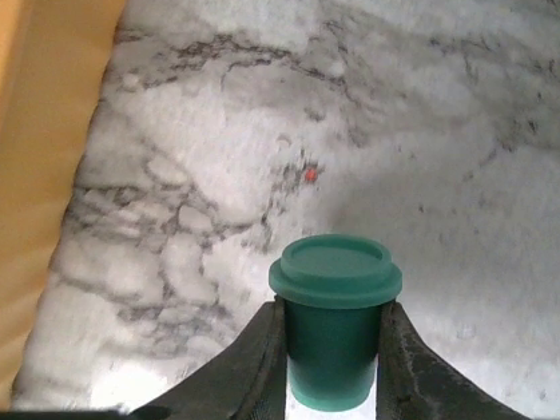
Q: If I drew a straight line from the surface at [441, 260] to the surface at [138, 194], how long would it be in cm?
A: 10.2 cm
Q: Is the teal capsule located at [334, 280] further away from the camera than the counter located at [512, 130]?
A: no
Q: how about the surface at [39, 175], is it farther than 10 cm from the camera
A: yes
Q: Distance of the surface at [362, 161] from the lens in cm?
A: 17.0 cm
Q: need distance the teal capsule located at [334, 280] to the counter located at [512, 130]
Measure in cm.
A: 8.3 cm
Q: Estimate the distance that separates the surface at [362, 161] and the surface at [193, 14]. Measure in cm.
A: 7.0 cm
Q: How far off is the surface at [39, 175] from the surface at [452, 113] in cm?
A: 12.2 cm
